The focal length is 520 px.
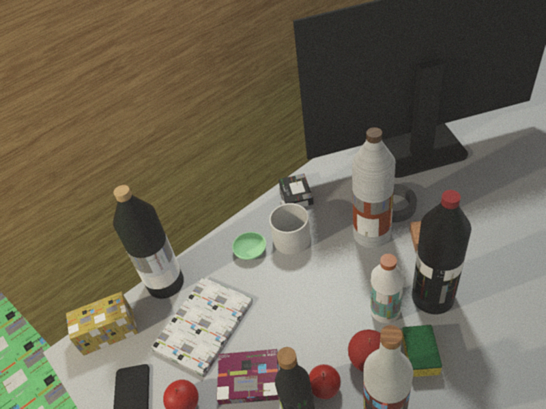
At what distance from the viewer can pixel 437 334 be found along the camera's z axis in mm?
1054

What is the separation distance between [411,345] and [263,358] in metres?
0.289

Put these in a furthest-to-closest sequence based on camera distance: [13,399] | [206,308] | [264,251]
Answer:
1. [13,399]
2. [264,251]
3. [206,308]

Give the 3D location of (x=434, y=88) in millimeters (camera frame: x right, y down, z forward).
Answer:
(385, -277, 1247)

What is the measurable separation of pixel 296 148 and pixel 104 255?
0.728 metres

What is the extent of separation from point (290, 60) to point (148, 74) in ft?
1.564

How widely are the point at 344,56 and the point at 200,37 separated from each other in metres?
0.378

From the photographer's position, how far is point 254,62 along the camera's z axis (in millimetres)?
1464

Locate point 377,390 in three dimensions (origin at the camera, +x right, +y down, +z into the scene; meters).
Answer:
(0.161, 0.287, 0.805)

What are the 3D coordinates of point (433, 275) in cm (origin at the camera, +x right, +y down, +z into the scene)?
(30.4, 13.3, 98.9)

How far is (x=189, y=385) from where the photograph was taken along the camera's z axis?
98.9 cm

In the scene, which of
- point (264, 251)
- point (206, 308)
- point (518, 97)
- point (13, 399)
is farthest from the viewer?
point (13, 399)

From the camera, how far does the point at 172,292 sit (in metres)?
1.190

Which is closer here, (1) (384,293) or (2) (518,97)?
(1) (384,293)

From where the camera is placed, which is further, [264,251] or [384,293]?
[264,251]

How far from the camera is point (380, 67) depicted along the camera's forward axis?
119.8 cm

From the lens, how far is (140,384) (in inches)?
41.39

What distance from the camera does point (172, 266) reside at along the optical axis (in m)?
1.149

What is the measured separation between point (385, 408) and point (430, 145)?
76.3 centimetres

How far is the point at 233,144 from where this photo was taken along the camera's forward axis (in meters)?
1.574

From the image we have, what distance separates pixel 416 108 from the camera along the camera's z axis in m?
1.289

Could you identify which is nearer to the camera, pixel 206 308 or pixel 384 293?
pixel 384 293

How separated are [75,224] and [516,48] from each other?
46.11 inches
